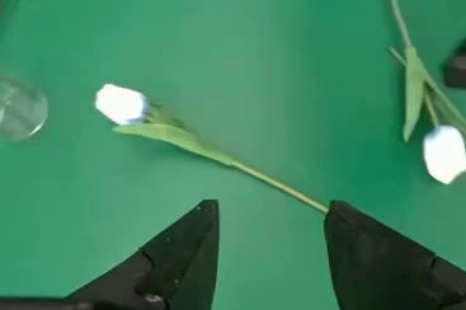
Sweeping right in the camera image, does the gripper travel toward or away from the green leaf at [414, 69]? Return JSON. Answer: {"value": "toward"}
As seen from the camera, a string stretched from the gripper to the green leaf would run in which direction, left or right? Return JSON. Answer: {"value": "right"}
